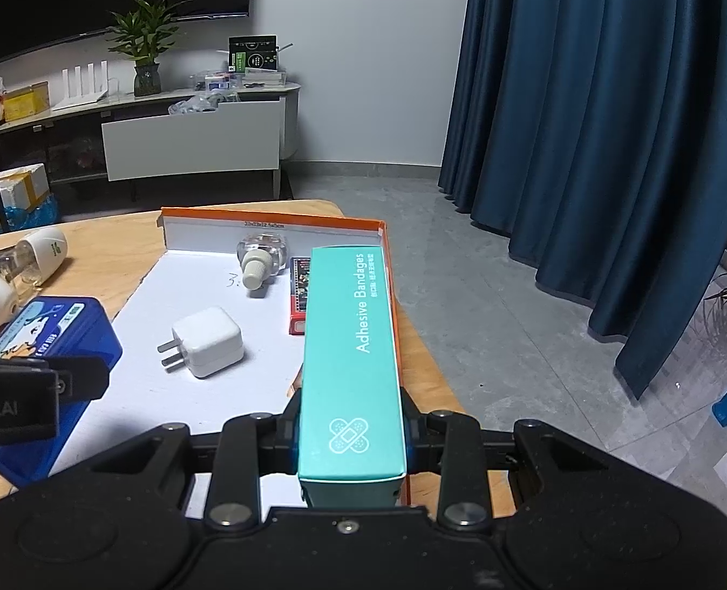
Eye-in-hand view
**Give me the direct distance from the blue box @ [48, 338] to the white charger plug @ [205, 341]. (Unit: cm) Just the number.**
12.5

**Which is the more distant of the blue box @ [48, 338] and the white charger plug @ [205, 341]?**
white charger plug

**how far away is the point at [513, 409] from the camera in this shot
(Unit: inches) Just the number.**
30.3

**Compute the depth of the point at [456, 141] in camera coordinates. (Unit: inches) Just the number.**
62.9

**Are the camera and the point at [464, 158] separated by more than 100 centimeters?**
Yes.

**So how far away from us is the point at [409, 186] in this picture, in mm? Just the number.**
1804

